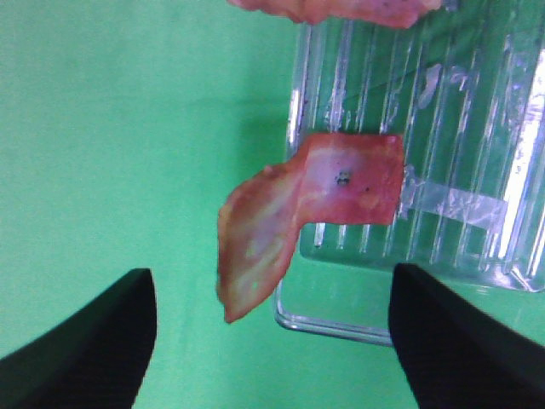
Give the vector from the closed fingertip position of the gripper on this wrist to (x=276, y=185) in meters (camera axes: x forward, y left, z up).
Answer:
(0.010, -0.002, 0.032)

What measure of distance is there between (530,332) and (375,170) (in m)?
0.11

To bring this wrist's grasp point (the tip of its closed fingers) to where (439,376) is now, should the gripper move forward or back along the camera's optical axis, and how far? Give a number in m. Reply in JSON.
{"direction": "back", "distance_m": 0.028}

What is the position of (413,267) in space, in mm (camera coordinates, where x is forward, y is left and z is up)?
(115, -39, -22)

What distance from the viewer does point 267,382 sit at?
0.23 metres

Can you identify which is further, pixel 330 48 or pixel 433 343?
pixel 330 48

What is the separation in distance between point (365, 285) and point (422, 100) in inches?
3.67

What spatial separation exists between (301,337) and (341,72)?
0.449 ft

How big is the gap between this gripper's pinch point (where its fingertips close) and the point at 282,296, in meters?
0.10

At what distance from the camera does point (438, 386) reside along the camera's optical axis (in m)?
0.09

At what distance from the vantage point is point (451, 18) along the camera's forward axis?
0.18m

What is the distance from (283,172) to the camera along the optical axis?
5.28 inches

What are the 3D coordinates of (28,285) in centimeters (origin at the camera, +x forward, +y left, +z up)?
(23.7, 13.5, -5.6)

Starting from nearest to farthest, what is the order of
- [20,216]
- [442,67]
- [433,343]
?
[433,343]
[442,67]
[20,216]

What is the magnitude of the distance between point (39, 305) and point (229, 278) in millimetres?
173

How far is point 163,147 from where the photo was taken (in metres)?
0.21

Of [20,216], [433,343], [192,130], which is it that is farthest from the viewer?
[20,216]

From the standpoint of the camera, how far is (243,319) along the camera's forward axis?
225 mm

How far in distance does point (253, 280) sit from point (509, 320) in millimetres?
150

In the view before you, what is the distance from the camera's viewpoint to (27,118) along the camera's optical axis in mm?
210

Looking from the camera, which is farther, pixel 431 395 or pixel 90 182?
pixel 90 182

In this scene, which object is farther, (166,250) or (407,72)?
(166,250)

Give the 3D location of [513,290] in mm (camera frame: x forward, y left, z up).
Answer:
(203, -116, -50)

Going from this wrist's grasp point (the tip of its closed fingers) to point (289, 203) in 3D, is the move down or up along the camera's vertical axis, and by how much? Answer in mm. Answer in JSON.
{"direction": "up", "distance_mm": 26}

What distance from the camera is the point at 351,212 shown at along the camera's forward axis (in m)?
0.20

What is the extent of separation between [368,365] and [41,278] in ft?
0.60

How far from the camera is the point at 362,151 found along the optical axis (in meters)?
0.19
